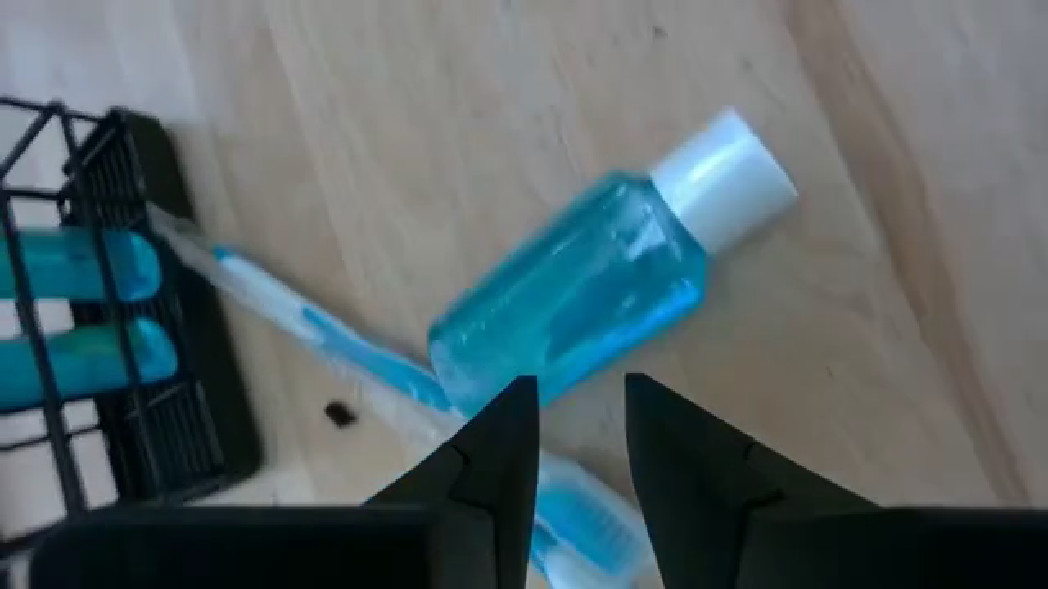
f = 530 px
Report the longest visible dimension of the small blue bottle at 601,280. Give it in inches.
Estimated 3.7 inches.
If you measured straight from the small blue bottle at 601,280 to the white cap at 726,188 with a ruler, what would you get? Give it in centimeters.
Straight line: 3.2 centimeters.
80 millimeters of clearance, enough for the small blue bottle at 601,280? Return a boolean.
true
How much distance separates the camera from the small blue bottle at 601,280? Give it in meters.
The depth is 0.117 meters.
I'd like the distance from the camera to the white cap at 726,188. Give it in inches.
It's 4.2 inches away.
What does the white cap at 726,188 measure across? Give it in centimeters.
2.1 centimeters
